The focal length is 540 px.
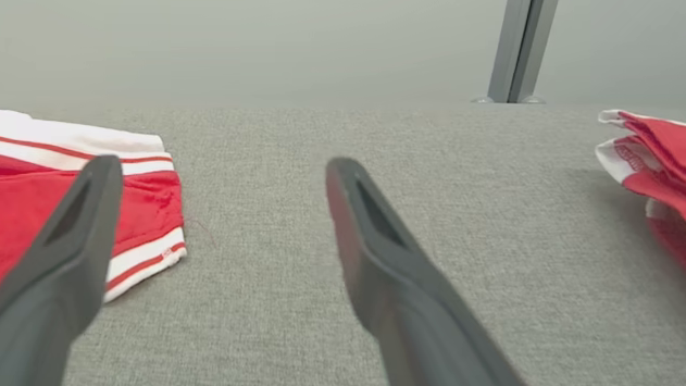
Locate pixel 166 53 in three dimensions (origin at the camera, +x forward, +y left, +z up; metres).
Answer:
(0.710, 0.247, 0.196)

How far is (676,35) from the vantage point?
0.751m

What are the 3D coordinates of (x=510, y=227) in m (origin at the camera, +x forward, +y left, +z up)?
(0.316, -0.089, -0.018)

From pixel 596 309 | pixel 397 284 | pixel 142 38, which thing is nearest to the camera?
pixel 397 284

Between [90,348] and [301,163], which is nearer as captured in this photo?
[90,348]

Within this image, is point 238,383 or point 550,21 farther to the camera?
point 550,21

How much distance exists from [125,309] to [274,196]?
4.54 inches

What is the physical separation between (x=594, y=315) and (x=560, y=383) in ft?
0.148

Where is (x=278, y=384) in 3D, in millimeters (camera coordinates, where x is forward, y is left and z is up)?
(223, 27, -78)

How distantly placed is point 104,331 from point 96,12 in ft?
1.917

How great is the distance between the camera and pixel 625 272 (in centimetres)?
29.3

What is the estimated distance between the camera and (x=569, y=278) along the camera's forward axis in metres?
0.286

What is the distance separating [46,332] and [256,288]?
197mm

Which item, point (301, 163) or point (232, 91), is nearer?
point (301, 163)

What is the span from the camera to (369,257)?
0.081 metres

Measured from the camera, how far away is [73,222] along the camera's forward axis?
8.3cm

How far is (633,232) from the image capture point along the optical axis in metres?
0.319

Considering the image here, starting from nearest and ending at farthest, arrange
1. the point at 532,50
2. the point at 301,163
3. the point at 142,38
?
the point at 301,163, the point at 142,38, the point at 532,50

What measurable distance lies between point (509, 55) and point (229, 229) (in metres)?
0.576

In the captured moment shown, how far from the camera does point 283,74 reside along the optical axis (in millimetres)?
739

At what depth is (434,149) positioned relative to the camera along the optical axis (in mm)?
391

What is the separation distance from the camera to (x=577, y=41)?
2.457ft

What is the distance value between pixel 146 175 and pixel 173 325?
4.30 inches
